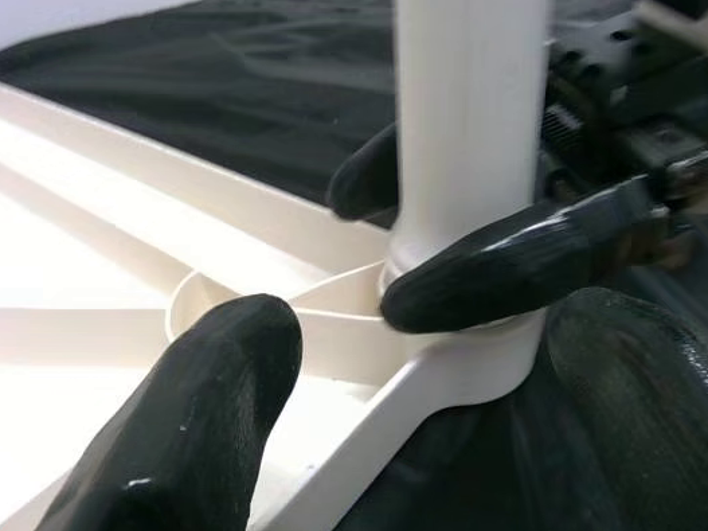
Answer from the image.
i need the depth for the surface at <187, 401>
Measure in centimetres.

6 centimetres

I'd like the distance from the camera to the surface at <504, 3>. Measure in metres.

0.12 metres

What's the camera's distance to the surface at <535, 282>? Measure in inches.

5 inches

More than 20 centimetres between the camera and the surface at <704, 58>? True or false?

false

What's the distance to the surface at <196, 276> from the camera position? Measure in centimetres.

22 centimetres

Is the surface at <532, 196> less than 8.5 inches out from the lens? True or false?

true

